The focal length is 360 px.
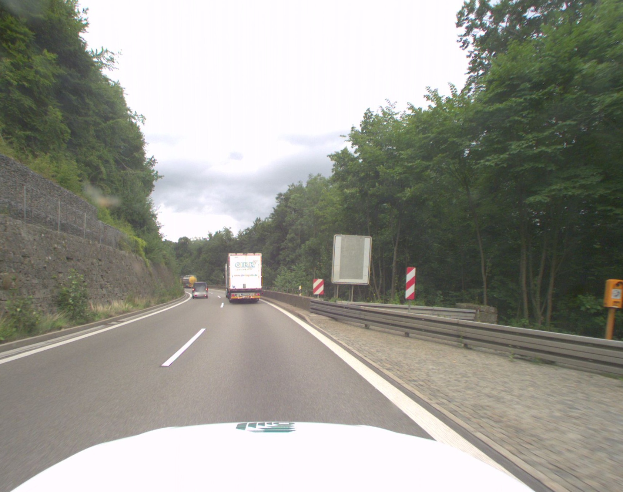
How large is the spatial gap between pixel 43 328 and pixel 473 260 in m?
26.1

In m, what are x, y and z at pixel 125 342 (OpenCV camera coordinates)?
(-5.25, 2.65, 9.20)

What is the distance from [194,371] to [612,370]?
26.0 ft

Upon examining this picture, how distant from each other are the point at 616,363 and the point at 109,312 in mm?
17499

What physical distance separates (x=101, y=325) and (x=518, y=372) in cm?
1381

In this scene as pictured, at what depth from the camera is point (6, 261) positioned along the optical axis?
10005 mm

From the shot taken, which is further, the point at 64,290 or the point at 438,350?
the point at 64,290

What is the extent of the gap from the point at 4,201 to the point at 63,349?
723 centimetres

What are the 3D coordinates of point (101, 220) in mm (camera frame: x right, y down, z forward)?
(-14621, -1787, 23368)

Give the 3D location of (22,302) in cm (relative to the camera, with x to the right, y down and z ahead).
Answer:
(-834, 157, 913)

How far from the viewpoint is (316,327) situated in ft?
41.2

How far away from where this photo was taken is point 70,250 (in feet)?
47.7

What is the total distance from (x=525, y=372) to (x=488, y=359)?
1.18m

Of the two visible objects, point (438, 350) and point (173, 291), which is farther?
point (173, 291)

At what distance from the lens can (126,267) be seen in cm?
2213

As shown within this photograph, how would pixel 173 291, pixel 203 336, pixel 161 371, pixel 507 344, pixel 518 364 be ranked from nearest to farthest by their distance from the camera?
pixel 161 371 < pixel 518 364 < pixel 507 344 < pixel 203 336 < pixel 173 291

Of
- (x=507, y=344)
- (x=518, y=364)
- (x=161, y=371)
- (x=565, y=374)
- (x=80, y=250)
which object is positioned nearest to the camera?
(x=161, y=371)

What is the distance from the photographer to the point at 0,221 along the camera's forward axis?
10386 mm

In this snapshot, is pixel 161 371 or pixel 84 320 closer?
pixel 161 371

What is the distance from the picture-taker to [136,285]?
2333 cm

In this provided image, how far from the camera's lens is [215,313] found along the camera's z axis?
758 inches

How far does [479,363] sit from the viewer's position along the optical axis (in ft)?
25.6

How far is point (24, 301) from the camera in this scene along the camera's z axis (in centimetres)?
1023
